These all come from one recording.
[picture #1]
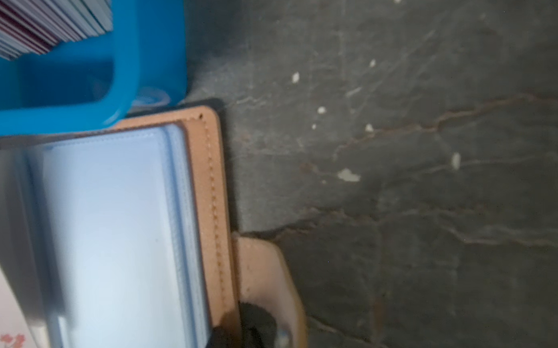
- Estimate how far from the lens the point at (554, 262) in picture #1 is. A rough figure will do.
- 81 mm
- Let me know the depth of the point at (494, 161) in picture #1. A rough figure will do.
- 80 mm
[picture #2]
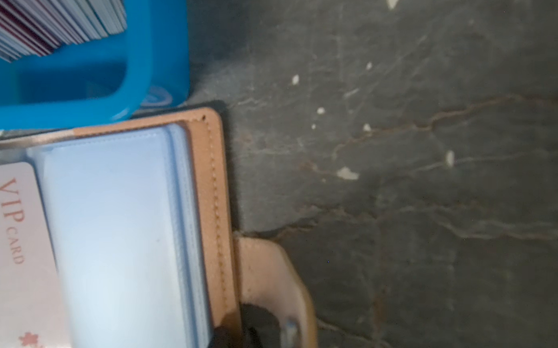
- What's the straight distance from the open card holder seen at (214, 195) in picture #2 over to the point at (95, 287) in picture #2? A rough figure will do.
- 59 mm
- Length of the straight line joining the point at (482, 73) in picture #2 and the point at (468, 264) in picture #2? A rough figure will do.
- 49 mm
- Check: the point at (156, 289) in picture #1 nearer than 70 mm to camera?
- nope
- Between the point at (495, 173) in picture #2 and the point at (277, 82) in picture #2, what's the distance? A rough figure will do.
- 65 mm
